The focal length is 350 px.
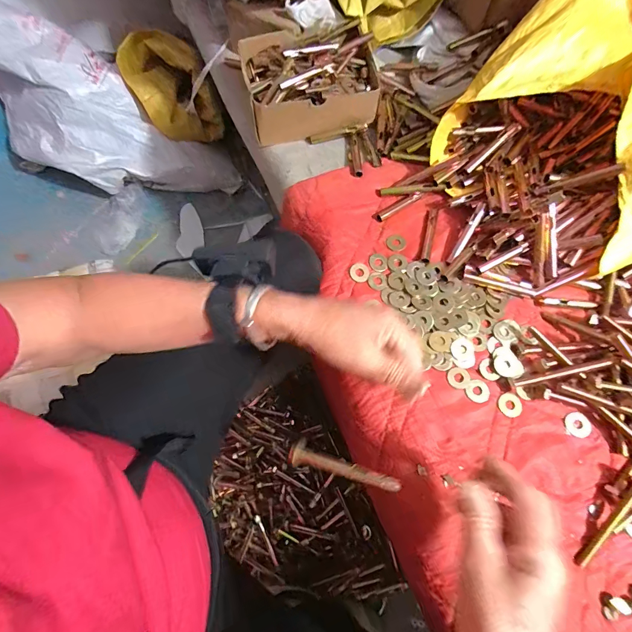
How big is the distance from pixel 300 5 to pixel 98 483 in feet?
2.277

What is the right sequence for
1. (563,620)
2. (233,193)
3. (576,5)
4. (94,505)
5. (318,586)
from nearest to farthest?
(94,505) < (563,620) < (576,5) < (318,586) < (233,193)

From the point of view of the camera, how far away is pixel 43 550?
0.208 metres

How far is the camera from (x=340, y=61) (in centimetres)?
51.9

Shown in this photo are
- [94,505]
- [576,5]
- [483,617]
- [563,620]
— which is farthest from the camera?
[576,5]

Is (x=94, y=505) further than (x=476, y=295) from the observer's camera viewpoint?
No

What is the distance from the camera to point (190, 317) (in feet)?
0.960

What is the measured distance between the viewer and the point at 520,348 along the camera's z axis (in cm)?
39.3

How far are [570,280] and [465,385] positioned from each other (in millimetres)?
179

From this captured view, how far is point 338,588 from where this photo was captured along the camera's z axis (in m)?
0.656

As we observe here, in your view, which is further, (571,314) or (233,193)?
(233,193)

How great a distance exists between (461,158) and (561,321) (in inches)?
9.55

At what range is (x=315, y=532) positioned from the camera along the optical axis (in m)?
0.631

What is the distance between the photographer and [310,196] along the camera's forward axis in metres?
0.484

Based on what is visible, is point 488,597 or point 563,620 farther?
point 563,620

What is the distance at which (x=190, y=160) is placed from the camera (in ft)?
3.078

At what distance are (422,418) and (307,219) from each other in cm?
28.7

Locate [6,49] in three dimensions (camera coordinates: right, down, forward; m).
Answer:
(-0.687, -0.590, 0.773)

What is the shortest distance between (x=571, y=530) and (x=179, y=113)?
1.064 metres

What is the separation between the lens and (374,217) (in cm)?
47.3

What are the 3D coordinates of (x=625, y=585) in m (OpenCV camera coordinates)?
(0.284, 0.248, 0.320)

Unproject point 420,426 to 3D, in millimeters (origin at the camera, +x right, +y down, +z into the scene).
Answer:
(112, 118, 374)

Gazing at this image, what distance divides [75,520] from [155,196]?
3.153ft
